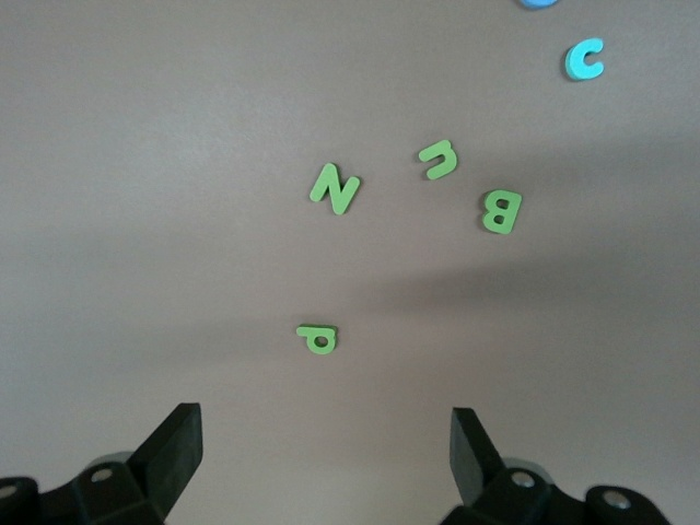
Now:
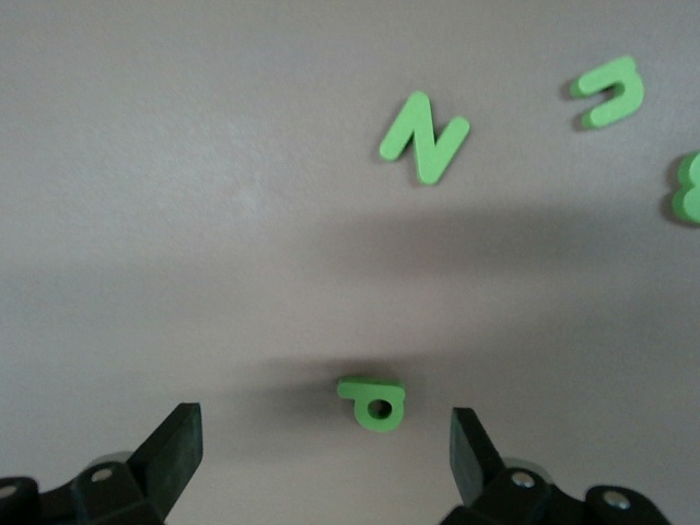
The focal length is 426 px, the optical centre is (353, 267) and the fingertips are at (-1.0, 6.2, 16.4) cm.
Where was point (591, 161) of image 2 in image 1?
[431, 197]
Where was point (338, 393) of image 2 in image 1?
[297, 333]
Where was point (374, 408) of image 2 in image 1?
[318, 341]
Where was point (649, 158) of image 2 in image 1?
[464, 195]
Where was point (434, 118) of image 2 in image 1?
[340, 176]
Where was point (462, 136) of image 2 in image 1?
[356, 186]
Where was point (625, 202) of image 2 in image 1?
[453, 221]
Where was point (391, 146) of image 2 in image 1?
[316, 194]
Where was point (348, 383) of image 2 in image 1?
[302, 327]
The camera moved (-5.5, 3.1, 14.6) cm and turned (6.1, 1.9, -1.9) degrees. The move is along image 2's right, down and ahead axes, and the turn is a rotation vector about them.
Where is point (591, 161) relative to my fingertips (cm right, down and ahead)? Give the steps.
Same point in image 1: (431, 197)
Lens distortion: small
With the camera's turn undone = (431, 197) rotated by (-6.1, -1.9, 1.9) degrees = (417, 246)
Shift in x = 417 - 591 = -174 px
Pixels from centre = 417 - 353 = 64 px
Depth = (focal length * move right - pixels from centre * move ahead) / shift = (426 * (-5.5) - 64 * 14.6) / (-174) = (-2343 - 934.4) / (-174) = -3277.4 / (-174) = 18.8 cm
Right of the camera = (x - centre x) * depth / focal length = (591 - 353) * 18.8 / 426 = 10.5 cm
Down from the camera = (y - centre y) * depth / focal length = (161 - 267) * 18.8 / 426 = -4.7 cm
Offset = (right, down, depth) - fingertips = (10.5, -4.7, 18.8) - (-1.0, 6.2, 16.4) = (11.5, -10.9, 2.4) cm
Would closing now pinch that exact spot? no
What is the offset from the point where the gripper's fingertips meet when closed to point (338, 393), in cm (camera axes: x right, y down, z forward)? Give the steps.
Same point in image 1: (297, 333)
Lens distortion: small
With the camera's turn undone = (297, 333) rotated by (-6.1, -1.9, 1.9) degrees = (278, 379)
Shift in x = 278 - 338 = -60 px
Pixels from centre = 278 - 353 = -75 px
Depth = (focal length * move right - pixels from centre * move ahead) / shift = (426 * (-5.5) - (-75) * 14.6) / (-60) = (-2343 - (-1095)) / (-60) = -1248 / (-60) = 20.8 cm
Right of the camera = (x - centre x) * depth / focal length = (338 - 353) * 20.8 / 426 = -0.7 cm
Down from the camera = (y - centre y) * depth / focal length = (393 - 267) * 20.8 / 426 = 6.2 cm
Offset = (right, down, depth) - fingertips = (-0.7, 6.2, 20.8) - (-1.0, 6.2, 16.4) = (0.3, 0.0, 4.4) cm
Would closing now pinch that exact spot? no
